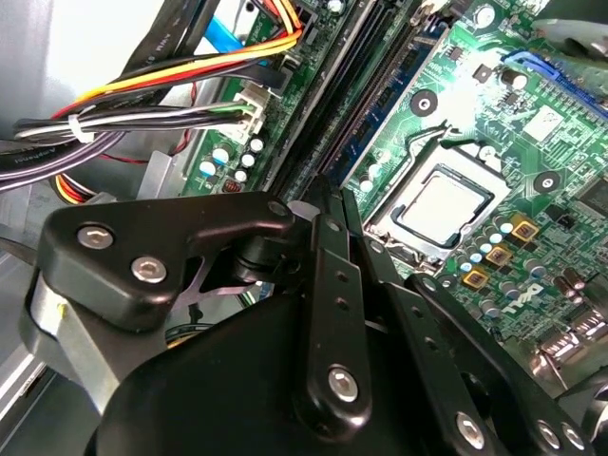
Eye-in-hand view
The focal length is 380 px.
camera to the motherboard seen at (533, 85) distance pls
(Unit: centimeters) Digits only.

15.9

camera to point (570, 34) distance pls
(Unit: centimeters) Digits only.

11.3

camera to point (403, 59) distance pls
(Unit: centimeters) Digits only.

15.4

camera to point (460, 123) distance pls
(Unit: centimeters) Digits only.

16.9

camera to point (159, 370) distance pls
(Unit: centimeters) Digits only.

6.1

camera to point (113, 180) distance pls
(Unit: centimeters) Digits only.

21.1

